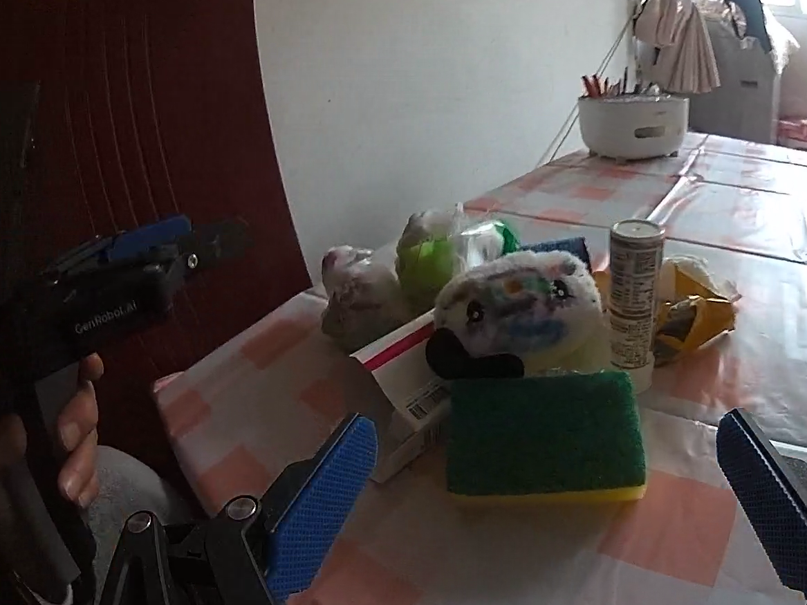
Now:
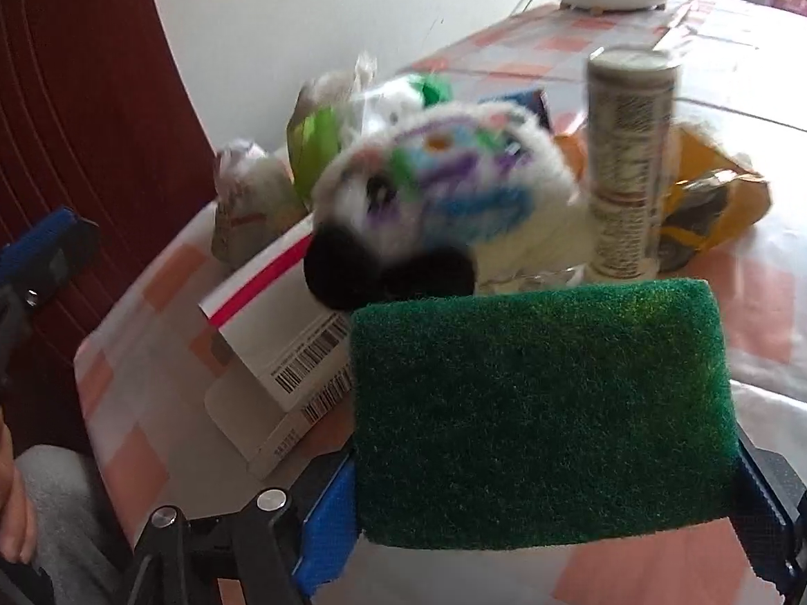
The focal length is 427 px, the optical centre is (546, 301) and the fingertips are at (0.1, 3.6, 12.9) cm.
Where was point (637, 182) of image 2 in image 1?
[647, 303]
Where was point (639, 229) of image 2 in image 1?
[648, 333]
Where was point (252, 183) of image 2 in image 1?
[368, 281]
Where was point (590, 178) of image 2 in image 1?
[612, 305]
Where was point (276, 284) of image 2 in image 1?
[409, 351]
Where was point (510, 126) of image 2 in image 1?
[562, 275]
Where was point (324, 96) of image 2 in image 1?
[431, 226]
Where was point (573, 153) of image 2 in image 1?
[603, 287]
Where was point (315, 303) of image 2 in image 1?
[432, 371]
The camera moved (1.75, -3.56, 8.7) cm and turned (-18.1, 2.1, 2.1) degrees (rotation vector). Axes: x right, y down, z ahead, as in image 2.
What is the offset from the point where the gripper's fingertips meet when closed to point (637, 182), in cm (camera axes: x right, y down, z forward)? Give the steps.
In image 1: (647, 303)
Lens distortion: too large to triangulate
Depth ≈ 13.1 cm
Right of the camera ≈ 2.9 cm
Down from the camera ≈ -3.8 cm
From the fingertips = (right, down, depth) - fingertips = (2.9, -3.8, 13.1) - (0.1, 3.6, 12.9) = (2.8, -7.4, 0.2) cm
If I closed now, would that point be between the fingertips? no
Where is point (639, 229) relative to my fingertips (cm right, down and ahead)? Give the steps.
In image 1: (648, 333)
Lens distortion: too large to triangulate
Depth ≈ 14.6 cm
Right of the camera = (x - centre x) * depth / focal length = (639 - 546) * 14.6 / 427 = 3.2 cm
Down from the camera = (y - centre y) * depth / focal length = (229 - 301) * 14.6 / 427 = -2.5 cm
From the fingertips = (right, down, depth) - fingertips = (3.2, -2.5, 14.6) - (0.1, 3.6, 12.9) = (3.1, -6.1, 1.7) cm
If I closed now, would that point be between the fingertips? no
